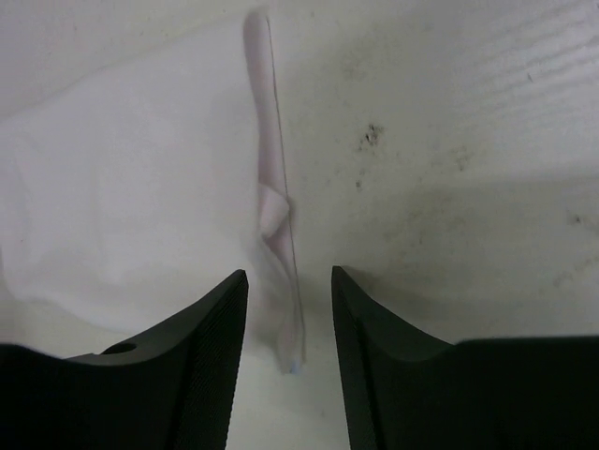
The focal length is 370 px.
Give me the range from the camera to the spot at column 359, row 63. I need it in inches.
5.2 in

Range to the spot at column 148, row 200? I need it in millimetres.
218 mm

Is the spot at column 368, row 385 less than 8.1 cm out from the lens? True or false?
true

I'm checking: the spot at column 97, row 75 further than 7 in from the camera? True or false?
true

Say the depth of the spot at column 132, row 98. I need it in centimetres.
21.0 cm

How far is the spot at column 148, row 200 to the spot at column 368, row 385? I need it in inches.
7.5 in

